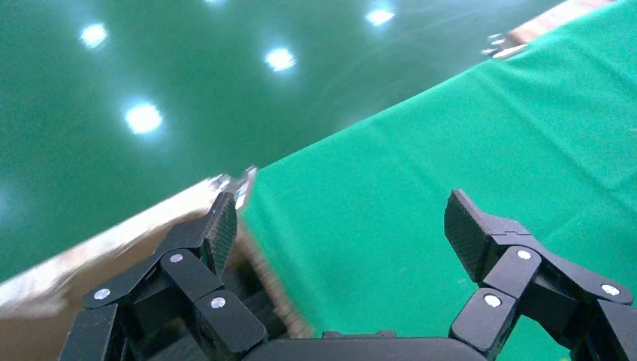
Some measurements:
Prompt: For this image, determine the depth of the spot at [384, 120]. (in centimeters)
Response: I'd say 57.7 centimetres.

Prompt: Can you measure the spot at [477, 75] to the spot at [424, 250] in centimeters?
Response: ~37.9 centimetres

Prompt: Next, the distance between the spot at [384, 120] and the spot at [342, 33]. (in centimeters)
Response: Somewhere around 21.8 centimetres.

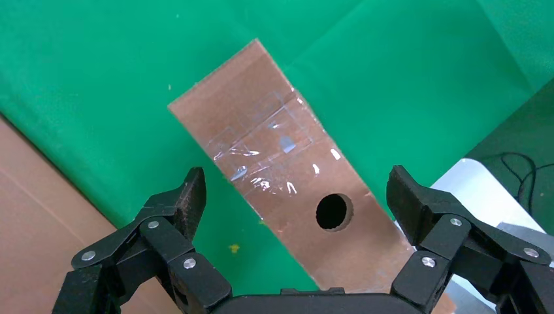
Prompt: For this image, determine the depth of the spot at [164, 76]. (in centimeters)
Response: I'd say 33.8 centimetres.

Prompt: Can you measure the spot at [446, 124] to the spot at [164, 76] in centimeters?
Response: ~39.0 centimetres

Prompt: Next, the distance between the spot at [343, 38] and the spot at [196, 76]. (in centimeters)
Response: Somewhere around 19.1 centimetres.

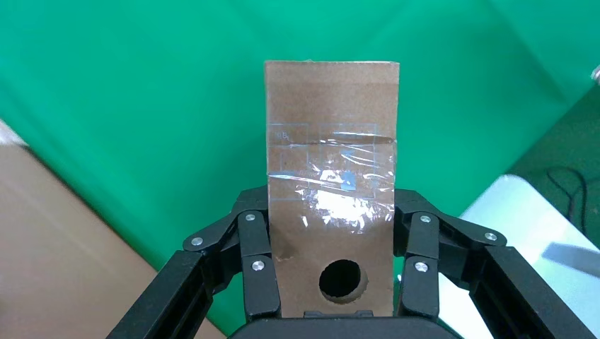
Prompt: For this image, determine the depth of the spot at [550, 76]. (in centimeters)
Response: I'd say 45.4 centimetres.

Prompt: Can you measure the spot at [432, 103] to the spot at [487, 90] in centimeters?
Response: ~8.9 centimetres

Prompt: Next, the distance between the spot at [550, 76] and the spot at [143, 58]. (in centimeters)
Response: Somewhere around 56.5 centimetres.

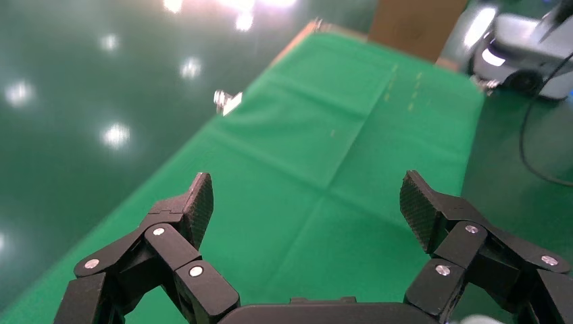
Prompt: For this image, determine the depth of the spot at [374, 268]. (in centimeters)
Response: I'd say 54.3 centimetres.

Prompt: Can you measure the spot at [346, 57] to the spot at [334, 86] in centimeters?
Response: ~15.5 centimetres

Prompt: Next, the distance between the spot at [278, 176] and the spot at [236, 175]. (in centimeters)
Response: Somewhere around 8.9 centimetres.

